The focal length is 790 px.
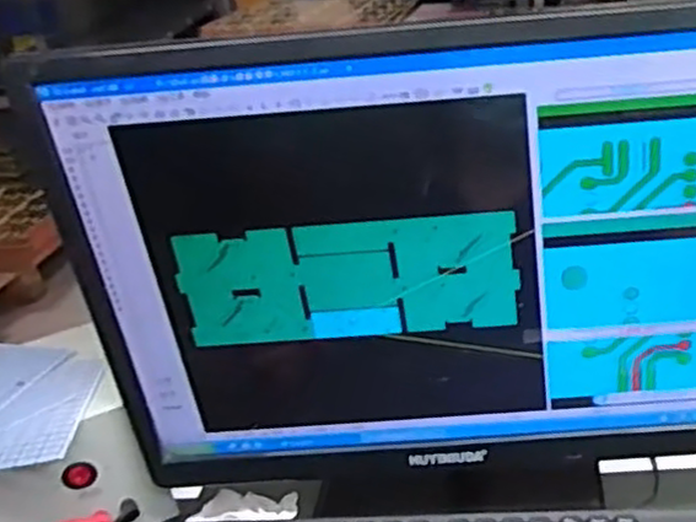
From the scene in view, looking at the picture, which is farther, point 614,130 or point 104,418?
point 104,418

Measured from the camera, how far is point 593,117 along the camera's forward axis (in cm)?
46.6

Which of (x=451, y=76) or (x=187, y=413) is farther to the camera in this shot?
(x=187, y=413)

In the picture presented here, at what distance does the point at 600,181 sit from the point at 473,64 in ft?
0.326

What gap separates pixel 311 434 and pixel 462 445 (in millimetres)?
110

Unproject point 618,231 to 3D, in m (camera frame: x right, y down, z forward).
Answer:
(0.168, -0.020, 0.482)

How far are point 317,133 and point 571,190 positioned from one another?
51.3 centimetres

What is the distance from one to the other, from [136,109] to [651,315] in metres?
0.338

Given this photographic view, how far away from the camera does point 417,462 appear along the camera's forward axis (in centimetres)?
56.6

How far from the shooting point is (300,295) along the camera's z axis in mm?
540

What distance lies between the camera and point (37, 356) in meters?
0.692

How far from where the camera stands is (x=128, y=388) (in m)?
0.590

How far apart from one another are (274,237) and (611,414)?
0.255 m

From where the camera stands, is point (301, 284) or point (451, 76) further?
point (301, 284)

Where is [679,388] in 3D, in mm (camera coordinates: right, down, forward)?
(226, 84, 507)

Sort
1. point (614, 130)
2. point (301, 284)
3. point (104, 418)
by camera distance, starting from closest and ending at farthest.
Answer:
point (614, 130) → point (301, 284) → point (104, 418)

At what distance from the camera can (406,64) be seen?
48.0 cm

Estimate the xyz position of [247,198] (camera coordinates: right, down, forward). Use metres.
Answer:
(-0.101, -0.063, 0.933)

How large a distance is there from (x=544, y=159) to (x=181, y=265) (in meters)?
0.242

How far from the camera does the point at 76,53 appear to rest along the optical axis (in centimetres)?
52.1

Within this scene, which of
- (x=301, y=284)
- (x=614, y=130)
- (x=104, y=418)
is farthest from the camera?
(x=104, y=418)

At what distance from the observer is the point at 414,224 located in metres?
0.512

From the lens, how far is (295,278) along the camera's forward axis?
0.537 m
